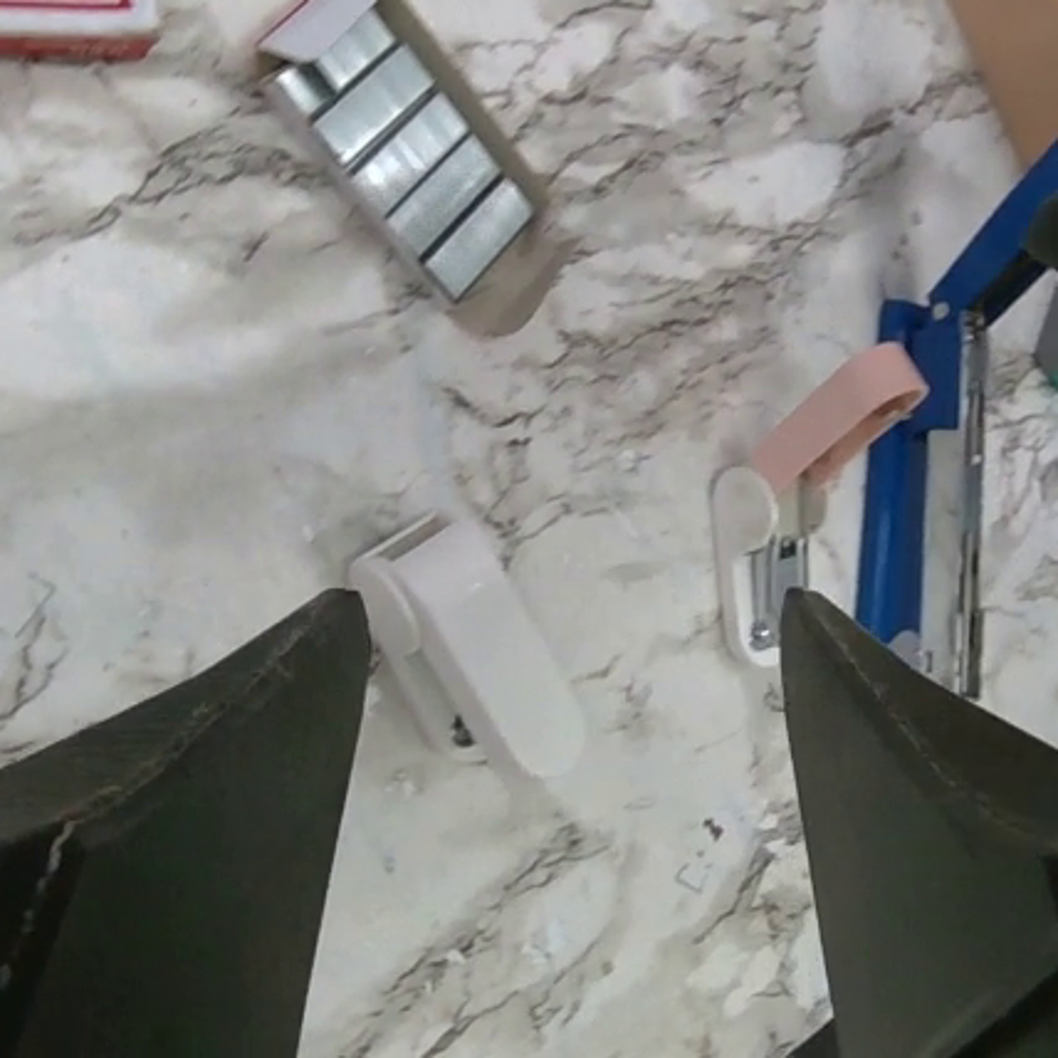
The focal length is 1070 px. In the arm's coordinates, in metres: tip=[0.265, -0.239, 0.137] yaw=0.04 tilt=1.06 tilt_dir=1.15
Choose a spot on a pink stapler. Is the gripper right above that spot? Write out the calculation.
Pink stapler: at (770, 490)
Where the gripper would land: (249, 570)
Offset right in the image ≈ 0.145 m
Offset up in the image ≈ 0.019 m
Image right, in the arm's axes = (cos(yaw), sin(yaw)) = (cos(0.04), sin(0.04)) = (0.999, 0.040)
Image up, in the arm's axes = (-sin(yaw), cos(yaw)) = (-0.040, 0.999)
Move = offset right × image right + offset up × image up = 0.145 × (0.999, 0.040) + 0.019 × (-0.040, 0.999) = (0.144, 0.025) m
New position = tip + move = (0.265, -0.239) + (0.144, 0.025) = (0.409, -0.214) m
Length of the move = √(0.144² + 0.025²) = 0.146 m
Lined up (within 0.02 m)? 0.146 ≥ 0.02, so no
